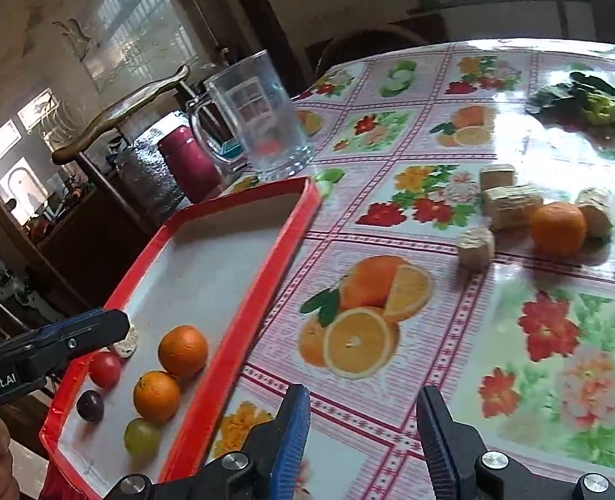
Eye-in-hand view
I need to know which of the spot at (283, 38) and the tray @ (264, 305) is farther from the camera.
spot at (283, 38)

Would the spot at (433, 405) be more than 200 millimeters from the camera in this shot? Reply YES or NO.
NO

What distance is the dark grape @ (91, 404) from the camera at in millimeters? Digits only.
233

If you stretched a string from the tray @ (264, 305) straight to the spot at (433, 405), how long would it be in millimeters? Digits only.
154

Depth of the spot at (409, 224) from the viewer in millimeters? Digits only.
249

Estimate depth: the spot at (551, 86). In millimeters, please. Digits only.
297

